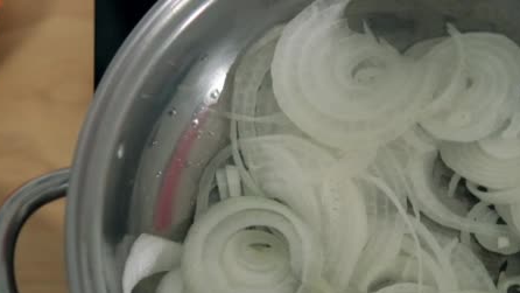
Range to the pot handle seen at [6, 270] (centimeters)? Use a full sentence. Looking through the camera, the pot handle seen at [6, 270] is about 50.9 centimeters away.
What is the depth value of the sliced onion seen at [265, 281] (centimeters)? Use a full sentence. In this image, the depth of the sliced onion seen at [265, 281] is roughly 56.1 centimeters.
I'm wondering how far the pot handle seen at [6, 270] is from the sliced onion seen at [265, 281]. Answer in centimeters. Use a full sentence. Taking depth into account, the sliced onion seen at [265, 281] and the pot handle seen at [6, 270] are 13.5 centimeters apart.
